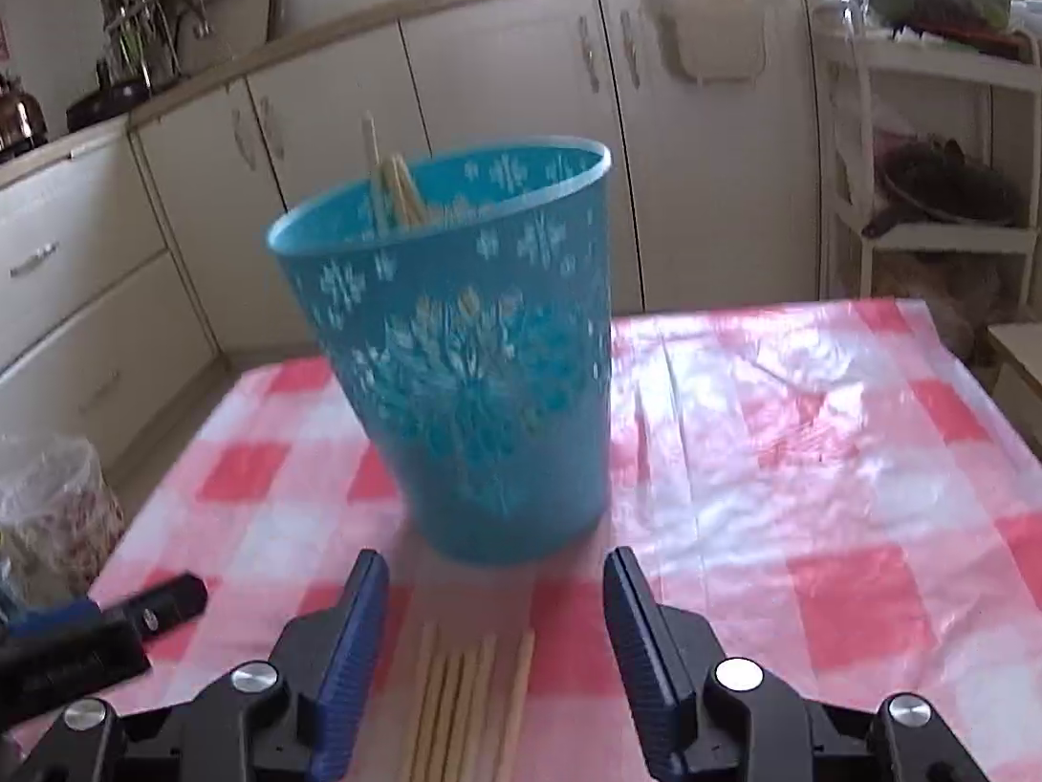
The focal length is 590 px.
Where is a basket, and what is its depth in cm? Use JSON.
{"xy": [462, 336], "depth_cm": 18.3}
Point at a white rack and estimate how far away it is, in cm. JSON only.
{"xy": [856, 51], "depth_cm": 57.7}
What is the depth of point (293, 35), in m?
0.94
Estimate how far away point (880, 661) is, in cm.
17.2
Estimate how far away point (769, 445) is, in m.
0.28
